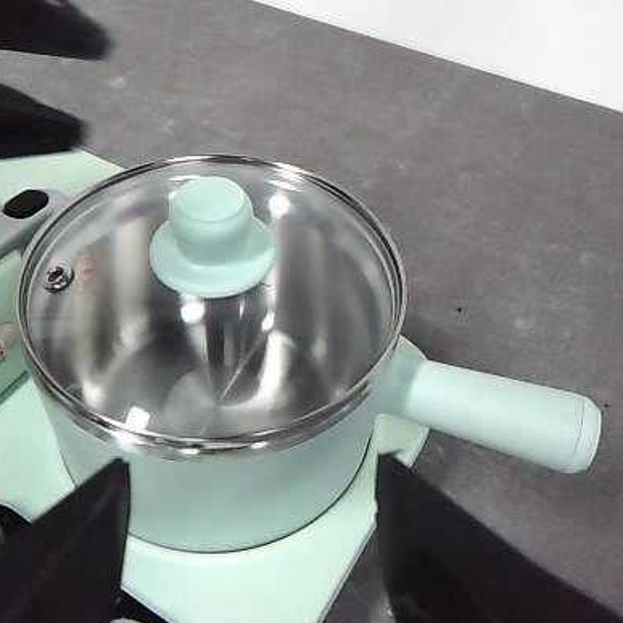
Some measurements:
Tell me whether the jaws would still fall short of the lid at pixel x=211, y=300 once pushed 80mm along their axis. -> Yes
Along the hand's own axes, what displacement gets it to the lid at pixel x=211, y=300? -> The gripper should go 0.016m left, 0.030m down and 0.165m forward.
